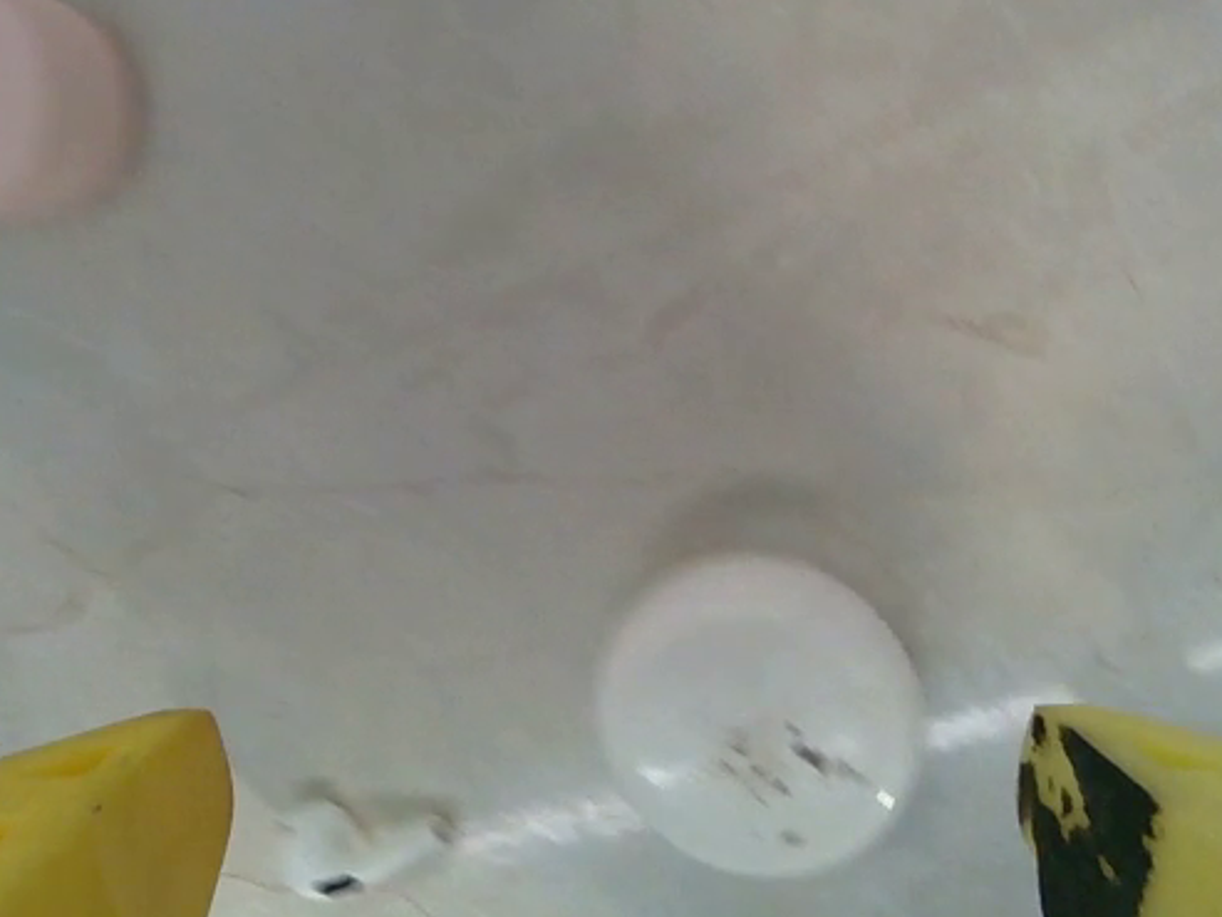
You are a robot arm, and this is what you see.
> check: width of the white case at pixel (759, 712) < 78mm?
yep
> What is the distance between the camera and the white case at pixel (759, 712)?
roughly 141mm
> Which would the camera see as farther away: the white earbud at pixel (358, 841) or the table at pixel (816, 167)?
the white earbud
